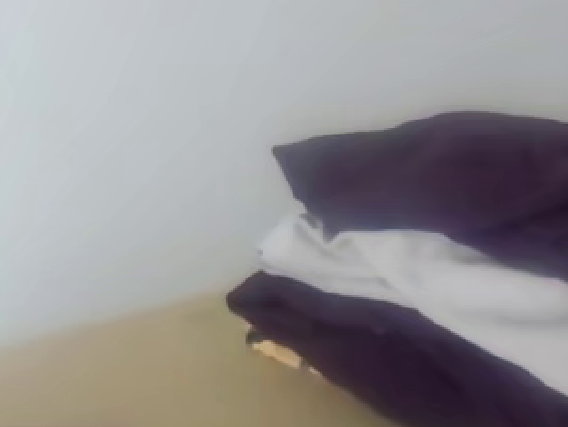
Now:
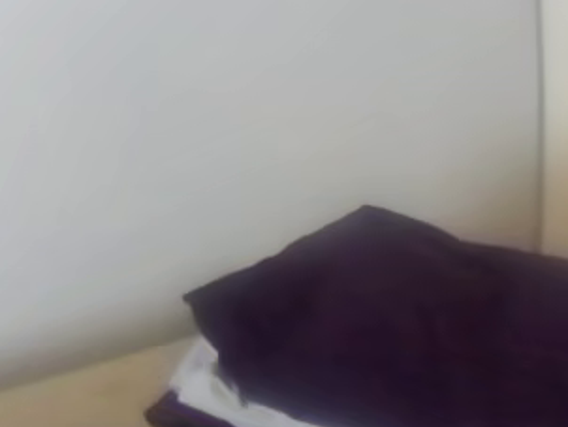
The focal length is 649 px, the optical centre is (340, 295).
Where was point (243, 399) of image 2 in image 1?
[327, 233]
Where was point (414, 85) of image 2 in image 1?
[514, 67]
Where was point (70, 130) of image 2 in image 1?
[178, 94]
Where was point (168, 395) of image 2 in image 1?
[254, 274]
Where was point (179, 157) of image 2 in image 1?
[285, 126]
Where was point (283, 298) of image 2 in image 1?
[374, 152]
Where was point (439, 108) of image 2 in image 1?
[540, 91]
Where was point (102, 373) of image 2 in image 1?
[193, 308]
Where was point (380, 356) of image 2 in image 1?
[472, 169]
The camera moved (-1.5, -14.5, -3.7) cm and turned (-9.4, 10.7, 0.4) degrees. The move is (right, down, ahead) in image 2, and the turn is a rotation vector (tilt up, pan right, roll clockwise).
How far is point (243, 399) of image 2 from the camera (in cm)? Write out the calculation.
Same point in image 1: (327, 233)
Lens distortion: small
With the camera's turn undone = (327, 233) rotated by (9.4, -10.7, -0.4) degrees = (200, 120)
Parallax in y = 120 - 399 = -279 px
Pixels from centre = 120 - 295 = -175 px
Depth = (focal length · move down - pixels from centre · move ahead) / parallax = (649 · (-14.5) - (-175) · (-3.7)) / (-279) = (-9410.5 - 647.5) / (-279) = -10058 / (-279) = 36.1 cm
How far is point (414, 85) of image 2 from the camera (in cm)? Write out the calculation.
Same point in image 1: (514, 67)
Lens distortion: too large to triangulate
Depth by eye ≈ 73.0 cm
